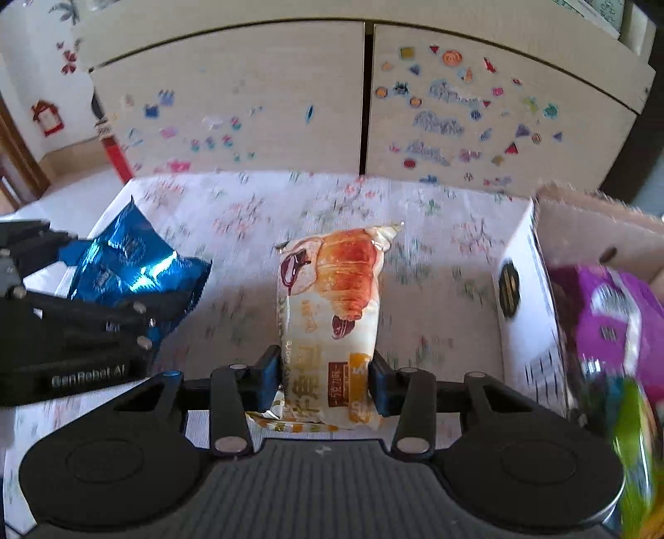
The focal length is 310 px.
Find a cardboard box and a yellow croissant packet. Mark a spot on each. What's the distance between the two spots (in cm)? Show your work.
Cardboard box: at (565, 227), depth ≈ 14.9 cm
Yellow croissant packet: at (328, 296), depth ≈ 13.0 cm
Offset across the image ≈ 15.8 cm
Depth offset = 14.9 - 13.0 = 1.9 cm
Straight-line distance = √(offset across the image² + depth offset²) = √(15.8² + 1.9²) = 15.9 cm
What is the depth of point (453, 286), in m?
0.205
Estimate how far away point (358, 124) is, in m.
0.232
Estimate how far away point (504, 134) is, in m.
0.211
